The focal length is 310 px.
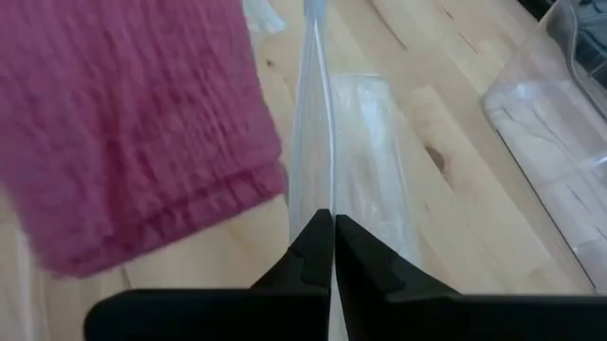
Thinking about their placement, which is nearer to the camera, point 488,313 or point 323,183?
point 488,313

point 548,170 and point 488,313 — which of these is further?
point 548,170

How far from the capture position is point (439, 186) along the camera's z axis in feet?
0.819

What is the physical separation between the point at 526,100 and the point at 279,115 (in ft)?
0.796

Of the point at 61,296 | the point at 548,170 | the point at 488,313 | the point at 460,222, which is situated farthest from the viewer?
the point at 548,170

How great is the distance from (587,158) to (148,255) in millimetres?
376

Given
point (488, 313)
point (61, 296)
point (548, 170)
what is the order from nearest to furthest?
point (488, 313) < point (61, 296) < point (548, 170)

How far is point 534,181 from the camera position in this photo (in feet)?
0.854

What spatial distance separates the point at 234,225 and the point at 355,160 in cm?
10.8

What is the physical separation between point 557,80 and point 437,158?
176mm

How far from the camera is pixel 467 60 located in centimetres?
31.2

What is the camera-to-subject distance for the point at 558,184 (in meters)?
0.262

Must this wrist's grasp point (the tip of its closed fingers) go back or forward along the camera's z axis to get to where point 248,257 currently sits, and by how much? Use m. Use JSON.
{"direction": "forward", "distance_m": 0.103}

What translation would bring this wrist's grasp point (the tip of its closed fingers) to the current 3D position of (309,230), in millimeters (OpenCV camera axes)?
(-9, -2, -22)

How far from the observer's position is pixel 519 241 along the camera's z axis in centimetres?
23.7

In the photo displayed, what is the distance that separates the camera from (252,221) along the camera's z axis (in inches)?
8.76

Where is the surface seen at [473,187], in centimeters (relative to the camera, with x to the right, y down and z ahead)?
(14.1, 1.3, 25.3)

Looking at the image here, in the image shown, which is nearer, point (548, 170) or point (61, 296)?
point (61, 296)

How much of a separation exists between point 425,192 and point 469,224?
0.134ft

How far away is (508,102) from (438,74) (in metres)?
0.072

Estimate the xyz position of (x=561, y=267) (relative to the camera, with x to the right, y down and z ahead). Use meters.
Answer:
(0.196, 0.074, 0.232)

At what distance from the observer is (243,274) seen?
8.16 inches

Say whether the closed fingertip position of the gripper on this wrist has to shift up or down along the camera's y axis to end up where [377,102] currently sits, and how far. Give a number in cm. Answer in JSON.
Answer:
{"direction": "up", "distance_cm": 8.0}

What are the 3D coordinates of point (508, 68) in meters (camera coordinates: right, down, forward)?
(0.211, -0.106, 0.313)

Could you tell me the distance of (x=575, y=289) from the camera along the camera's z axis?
0.743 ft

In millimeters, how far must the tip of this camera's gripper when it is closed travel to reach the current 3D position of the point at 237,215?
129

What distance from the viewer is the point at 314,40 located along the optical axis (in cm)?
30.1
